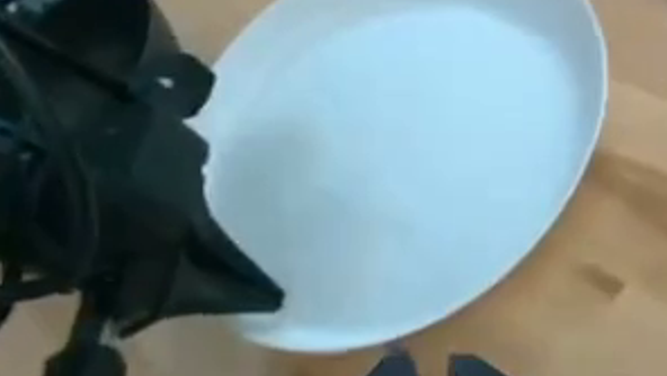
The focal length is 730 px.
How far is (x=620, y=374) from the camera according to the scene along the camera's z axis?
0.289m

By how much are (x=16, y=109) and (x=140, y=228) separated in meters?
0.066

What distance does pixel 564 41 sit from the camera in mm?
376

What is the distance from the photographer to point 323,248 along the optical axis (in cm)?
39.6

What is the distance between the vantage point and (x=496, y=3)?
0.415 metres

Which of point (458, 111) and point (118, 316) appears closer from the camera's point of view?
point (118, 316)

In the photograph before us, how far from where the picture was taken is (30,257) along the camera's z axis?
0.967ft

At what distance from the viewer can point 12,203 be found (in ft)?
0.925

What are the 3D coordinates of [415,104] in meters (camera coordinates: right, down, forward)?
(0.047, -0.046, 0.415)

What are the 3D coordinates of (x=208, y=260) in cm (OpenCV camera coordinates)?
(-5.8, 3.5, 35.0)

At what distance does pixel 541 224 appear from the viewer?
1.096ft

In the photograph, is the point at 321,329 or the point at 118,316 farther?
the point at 321,329

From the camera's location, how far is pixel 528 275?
0.332m

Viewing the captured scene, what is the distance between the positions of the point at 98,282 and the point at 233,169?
15.3cm

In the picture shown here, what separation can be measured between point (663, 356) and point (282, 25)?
30.6 centimetres

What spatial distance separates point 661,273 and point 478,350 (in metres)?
0.086

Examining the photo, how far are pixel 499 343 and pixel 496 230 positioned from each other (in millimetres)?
56

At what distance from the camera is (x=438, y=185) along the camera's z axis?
37.9 cm

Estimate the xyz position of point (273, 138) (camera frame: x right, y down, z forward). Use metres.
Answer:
(-0.035, -0.029, 0.455)

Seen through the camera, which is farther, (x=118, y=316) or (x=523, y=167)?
(x=523, y=167)

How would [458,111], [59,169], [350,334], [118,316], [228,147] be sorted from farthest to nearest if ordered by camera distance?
[228,147]
[458,111]
[350,334]
[118,316]
[59,169]

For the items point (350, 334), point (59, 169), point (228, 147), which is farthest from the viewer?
point (228, 147)

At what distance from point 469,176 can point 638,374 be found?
0.431 feet
